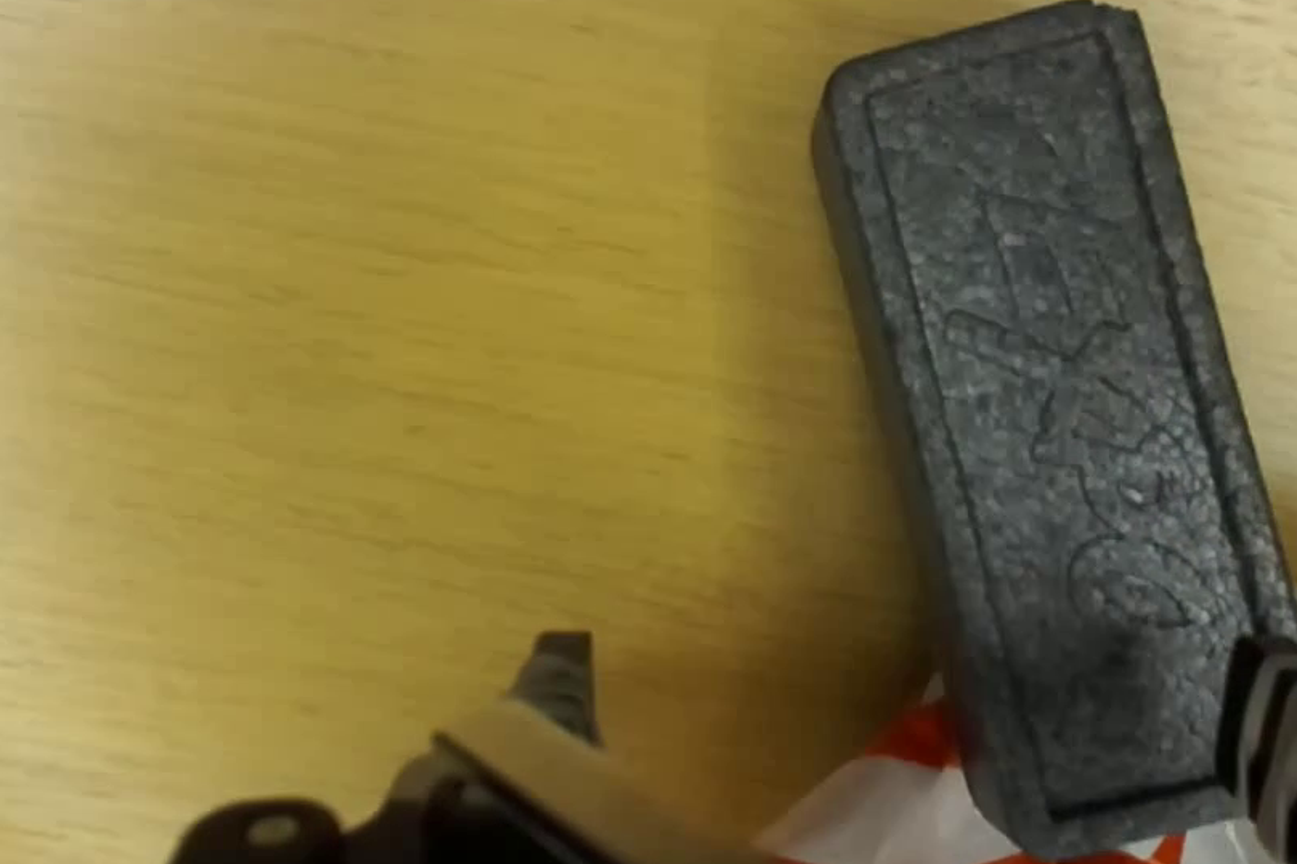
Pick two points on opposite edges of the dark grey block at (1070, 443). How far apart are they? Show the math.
Real span ≈ 12.2 cm
Edges: (966, 29), (1168, 833)
Span in the image = √((1168 - 966)² + (833 - 29)²) = 829 px
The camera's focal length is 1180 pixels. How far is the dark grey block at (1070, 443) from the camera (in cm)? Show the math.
Depth = focal length · real span / span in the image = 1180 · 12.2 / 829 = 17.4 cm
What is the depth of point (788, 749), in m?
0.242
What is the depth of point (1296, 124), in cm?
20.9
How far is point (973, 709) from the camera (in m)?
0.176
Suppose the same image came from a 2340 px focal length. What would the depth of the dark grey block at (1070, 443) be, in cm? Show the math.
Depth = focal length · real span / span in the image = 2340 · 12.2 / 829 = 34.4 cm
